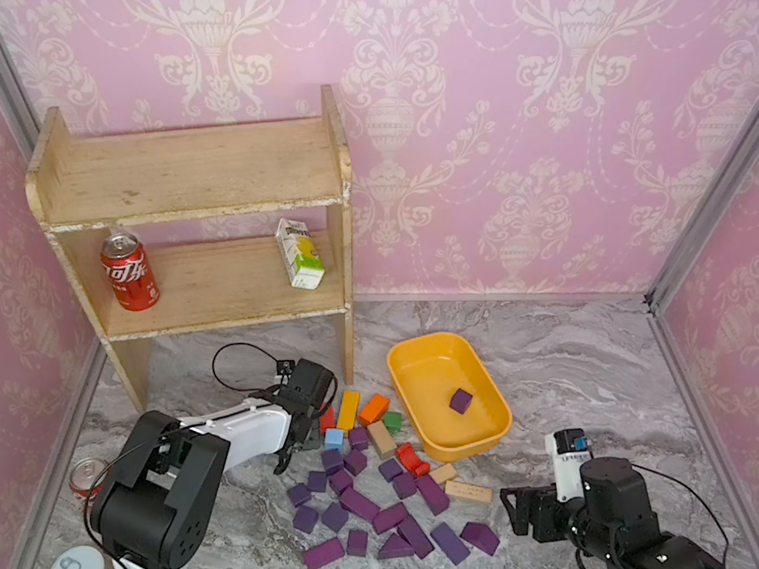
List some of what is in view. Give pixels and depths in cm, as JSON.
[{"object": "purple brick", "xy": [454, 548], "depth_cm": 88.7}, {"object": "purple brick", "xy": [480, 536], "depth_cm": 88.0}, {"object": "green white juice carton", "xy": [297, 245], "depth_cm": 93.7}, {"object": "yellow plastic storage bin", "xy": [446, 388], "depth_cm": 105.2}, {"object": "purple brick", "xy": [315, 557], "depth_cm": 88.1}, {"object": "yellow long brick", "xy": [346, 414], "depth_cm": 103.9}]
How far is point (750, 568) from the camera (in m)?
0.872
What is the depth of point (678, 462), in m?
0.987
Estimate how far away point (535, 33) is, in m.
0.846
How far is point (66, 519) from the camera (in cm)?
92.5
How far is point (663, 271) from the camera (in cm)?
119.8
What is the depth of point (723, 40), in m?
0.849
